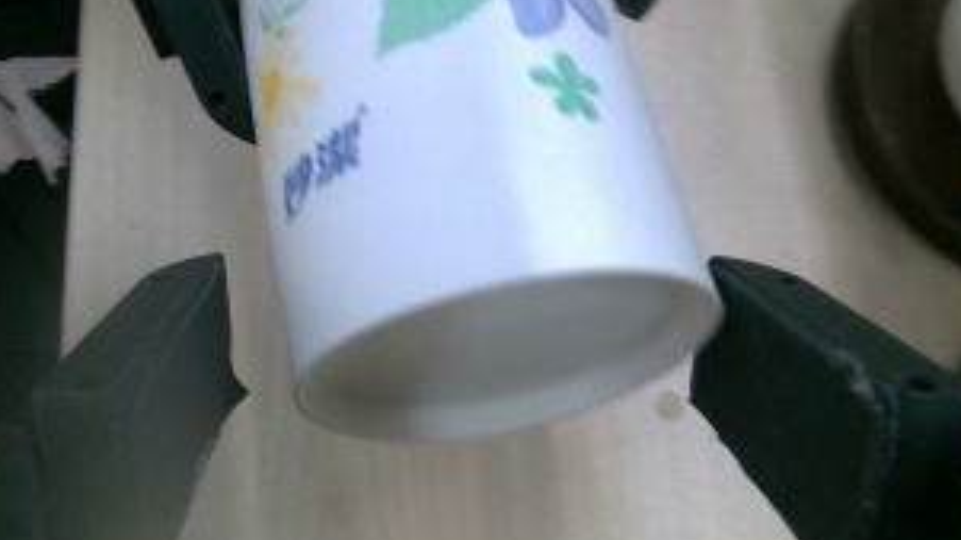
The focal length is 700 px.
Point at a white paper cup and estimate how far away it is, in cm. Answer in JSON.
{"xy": [499, 285], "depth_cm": 7.0}
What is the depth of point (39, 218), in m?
0.281
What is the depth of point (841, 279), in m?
0.165
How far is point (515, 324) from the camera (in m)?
0.080
